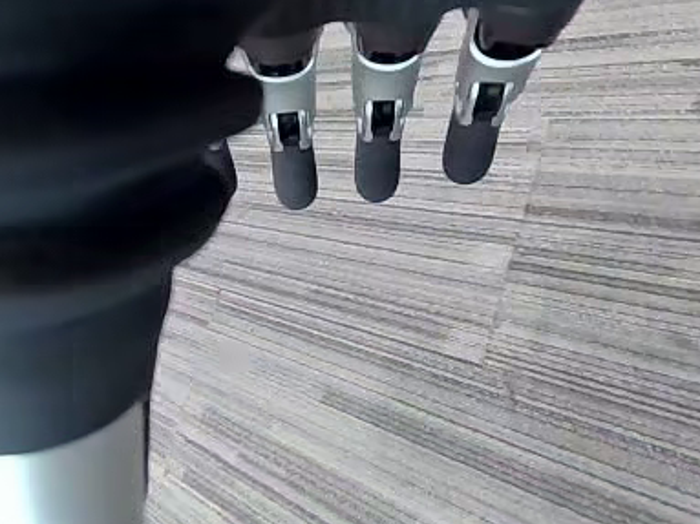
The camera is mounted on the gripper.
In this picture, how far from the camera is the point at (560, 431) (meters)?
In camera coordinates, the point at (560, 431) has a depth of 0.560 m.
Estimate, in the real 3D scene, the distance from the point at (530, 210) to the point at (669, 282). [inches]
A straight line from the point at (530, 210) to the point at (669, 282) would be 5.6 in long.
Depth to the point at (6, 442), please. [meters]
Seen from the camera, the point at (6, 442) lies at a depth of 0.050 m.
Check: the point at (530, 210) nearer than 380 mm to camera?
No.
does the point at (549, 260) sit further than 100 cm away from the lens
No.
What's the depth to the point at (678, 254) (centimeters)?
The point at (678, 254) has a depth from the camera of 55.1 cm.
